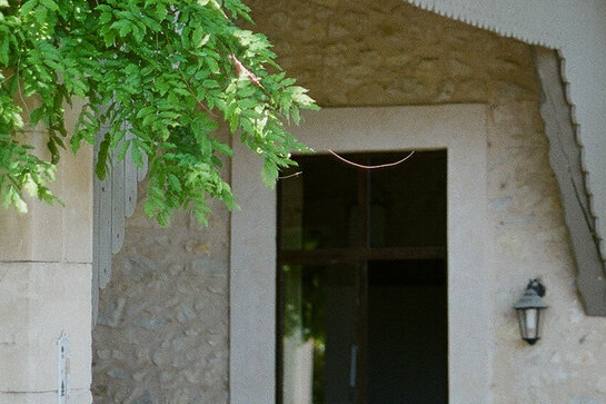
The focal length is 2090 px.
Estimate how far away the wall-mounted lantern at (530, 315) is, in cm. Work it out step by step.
Edges: (539, 278), (524, 342)
Physical size ≈ 30.3 cm
Apparent size = √((539 − 524)² + (342 − 278)²) = 66 px
Depth = focal length × physical size ÷ apparent size = 2090 × 30.3 ÷ 66 = 959.5 cm
